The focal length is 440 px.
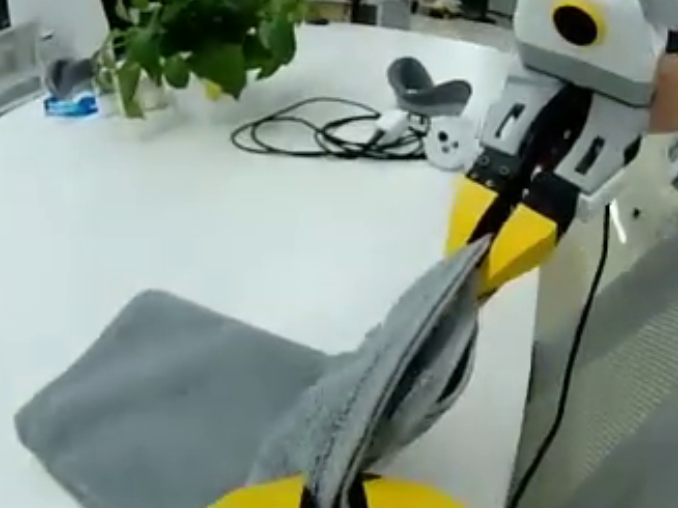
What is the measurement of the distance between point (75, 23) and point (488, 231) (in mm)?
3067

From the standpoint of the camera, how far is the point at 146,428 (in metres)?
0.257

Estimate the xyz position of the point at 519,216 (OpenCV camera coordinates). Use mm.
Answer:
(83, -18, 191)

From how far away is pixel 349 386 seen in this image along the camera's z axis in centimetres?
12.6

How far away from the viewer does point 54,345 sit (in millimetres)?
331

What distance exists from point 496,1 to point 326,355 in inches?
268.24

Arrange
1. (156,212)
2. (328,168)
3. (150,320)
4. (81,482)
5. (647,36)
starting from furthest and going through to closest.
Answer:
(328,168) → (156,212) → (150,320) → (81,482) → (647,36)

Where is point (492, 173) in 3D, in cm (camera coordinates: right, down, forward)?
(7.6, -4.1, 20.8)

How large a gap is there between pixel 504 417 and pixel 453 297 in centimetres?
19.5

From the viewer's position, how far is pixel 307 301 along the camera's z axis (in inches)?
15.48

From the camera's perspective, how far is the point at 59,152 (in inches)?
25.40

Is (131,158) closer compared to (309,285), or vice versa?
(309,285)

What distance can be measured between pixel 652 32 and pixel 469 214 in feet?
0.440

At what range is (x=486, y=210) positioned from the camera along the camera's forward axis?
200mm

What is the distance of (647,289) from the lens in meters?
0.277

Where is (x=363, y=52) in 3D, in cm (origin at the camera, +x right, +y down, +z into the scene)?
(6.9, -59.1, 119.8)

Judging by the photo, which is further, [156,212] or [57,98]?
[57,98]

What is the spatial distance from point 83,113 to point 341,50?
2.476ft

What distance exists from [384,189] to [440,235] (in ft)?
0.357

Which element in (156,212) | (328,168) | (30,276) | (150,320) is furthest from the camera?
(328,168)

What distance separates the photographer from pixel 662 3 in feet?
0.477

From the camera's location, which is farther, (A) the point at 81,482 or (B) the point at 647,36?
(A) the point at 81,482

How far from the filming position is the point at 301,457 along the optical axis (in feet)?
0.373
